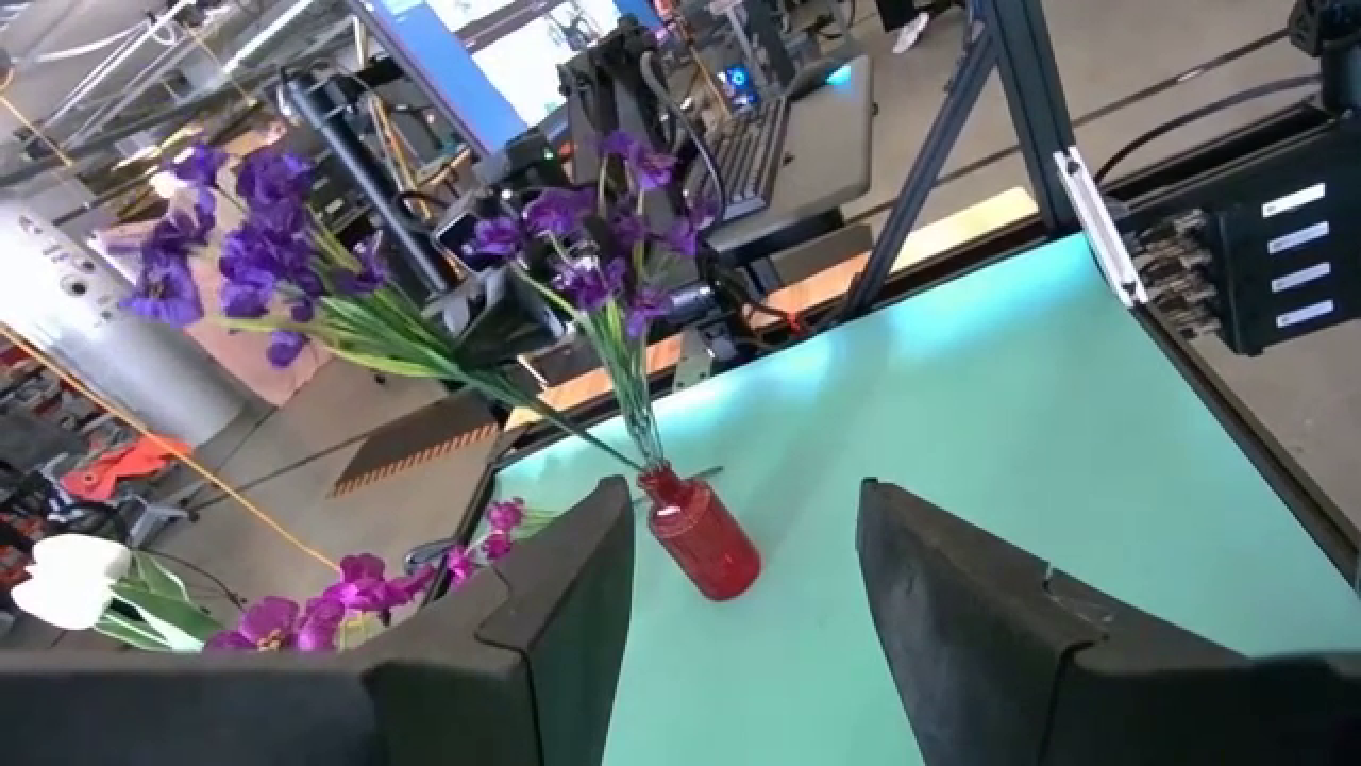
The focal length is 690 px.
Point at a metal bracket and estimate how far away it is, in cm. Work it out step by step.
Location: (1089, 205)
Endpoints: (1065, 152), (1135, 305)
Size in pixels = sqrt((1135 - 1065)^2 + (305 - 152)^2) = 168 px
Physical size ≈ 14.8 cm
Depth = focal length * physical size / size in pixels = 690 * 14.8 / 168 = 60.8 cm
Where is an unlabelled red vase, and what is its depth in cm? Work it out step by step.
Location: (696, 530)
Endpoints: (668, 552), (724, 507)
Size in pixels = sqrt((724 - 668)^2 + (552 - 507)^2) = 72 px
Physical size ≈ 5.6 cm
Depth = focal length * physical size / size in pixels = 690 * 5.6 / 72 = 53.7 cm
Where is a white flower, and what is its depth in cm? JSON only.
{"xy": [81, 562], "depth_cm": 39.7}
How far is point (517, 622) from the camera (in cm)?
6.2
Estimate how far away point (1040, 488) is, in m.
0.48
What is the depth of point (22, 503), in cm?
339.7
